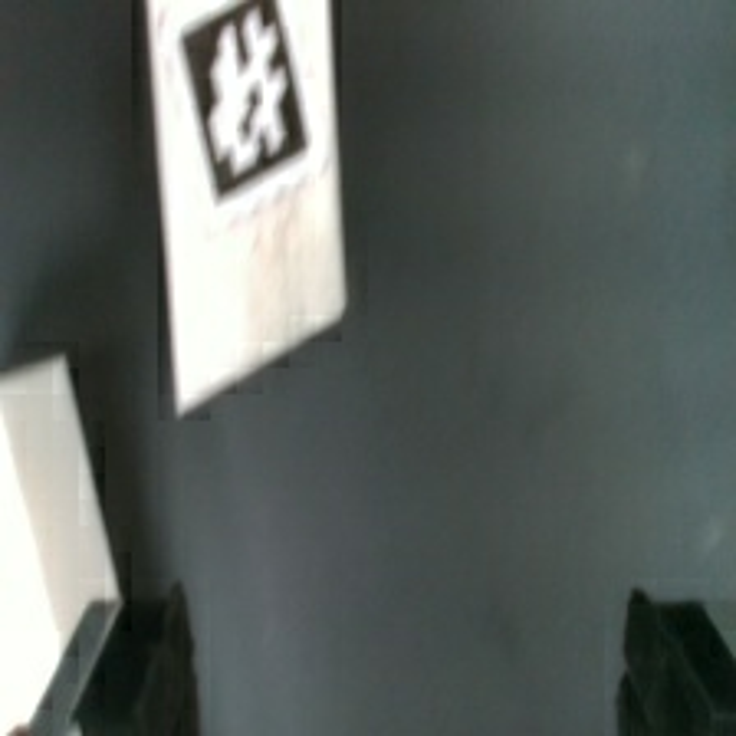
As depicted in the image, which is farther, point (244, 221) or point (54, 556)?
point (54, 556)

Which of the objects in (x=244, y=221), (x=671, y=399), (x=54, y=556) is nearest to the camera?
(x=244, y=221)

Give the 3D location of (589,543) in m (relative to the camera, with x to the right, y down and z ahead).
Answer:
(0.062, 0.029, 0.149)

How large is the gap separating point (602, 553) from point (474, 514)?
38 millimetres

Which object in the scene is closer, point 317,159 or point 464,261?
point 317,159

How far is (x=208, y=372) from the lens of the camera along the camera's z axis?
10.1cm

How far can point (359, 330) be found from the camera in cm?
14.1

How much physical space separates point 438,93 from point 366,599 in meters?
0.080

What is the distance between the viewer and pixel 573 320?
14.7 centimetres

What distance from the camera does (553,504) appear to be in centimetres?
14.7

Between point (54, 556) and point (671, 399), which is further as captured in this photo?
point (671, 399)

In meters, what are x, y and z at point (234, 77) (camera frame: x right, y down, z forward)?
(-0.026, -0.031, 0.099)

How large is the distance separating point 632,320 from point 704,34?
5.0 centimetres

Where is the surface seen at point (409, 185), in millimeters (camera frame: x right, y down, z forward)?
(10, -27, 141)

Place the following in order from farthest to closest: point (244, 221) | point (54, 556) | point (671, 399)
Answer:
point (671, 399) > point (54, 556) > point (244, 221)

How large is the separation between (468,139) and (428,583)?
0.229 ft

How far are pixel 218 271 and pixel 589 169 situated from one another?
103mm

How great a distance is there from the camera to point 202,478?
138mm

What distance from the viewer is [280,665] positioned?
142 millimetres

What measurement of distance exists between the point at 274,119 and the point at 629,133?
102mm

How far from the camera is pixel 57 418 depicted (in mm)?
130

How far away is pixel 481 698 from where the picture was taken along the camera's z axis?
0.147 m

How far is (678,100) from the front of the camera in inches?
5.80
